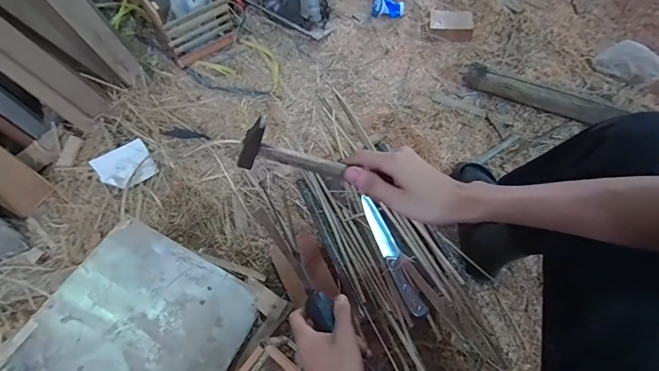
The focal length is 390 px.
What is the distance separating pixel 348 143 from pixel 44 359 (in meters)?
0.591

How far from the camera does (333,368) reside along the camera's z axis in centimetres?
40.4

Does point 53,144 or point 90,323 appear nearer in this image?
point 90,323

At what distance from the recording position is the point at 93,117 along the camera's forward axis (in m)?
1.006

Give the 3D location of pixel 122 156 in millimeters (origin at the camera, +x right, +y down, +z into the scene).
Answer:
(-528, -75, 983)

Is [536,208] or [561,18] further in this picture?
[561,18]

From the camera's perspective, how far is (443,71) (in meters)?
1.063

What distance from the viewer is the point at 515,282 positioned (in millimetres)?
852

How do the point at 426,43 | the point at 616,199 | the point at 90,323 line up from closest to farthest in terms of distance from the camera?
the point at 616,199
the point at 90,323
the point at 426,43

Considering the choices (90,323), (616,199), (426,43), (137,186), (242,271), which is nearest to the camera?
(616,199)

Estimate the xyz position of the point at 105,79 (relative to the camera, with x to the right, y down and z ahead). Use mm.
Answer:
(-591, -279, 1019)

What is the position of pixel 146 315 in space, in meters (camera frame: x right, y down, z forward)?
(-0.316, 0.225, 0.667)

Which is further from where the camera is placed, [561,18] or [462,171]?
[561,18]

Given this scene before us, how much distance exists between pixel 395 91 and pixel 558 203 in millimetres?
720

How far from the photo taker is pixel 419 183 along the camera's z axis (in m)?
0.397

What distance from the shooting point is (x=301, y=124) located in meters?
1.021

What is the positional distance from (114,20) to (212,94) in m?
0.436

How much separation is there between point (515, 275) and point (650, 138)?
1.714 feet

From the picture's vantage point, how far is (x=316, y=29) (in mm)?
1112

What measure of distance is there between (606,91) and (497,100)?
0.906 feet

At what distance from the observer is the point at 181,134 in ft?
3.327

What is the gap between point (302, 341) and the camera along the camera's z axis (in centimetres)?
43.3

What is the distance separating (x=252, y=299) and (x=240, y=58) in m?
0.699
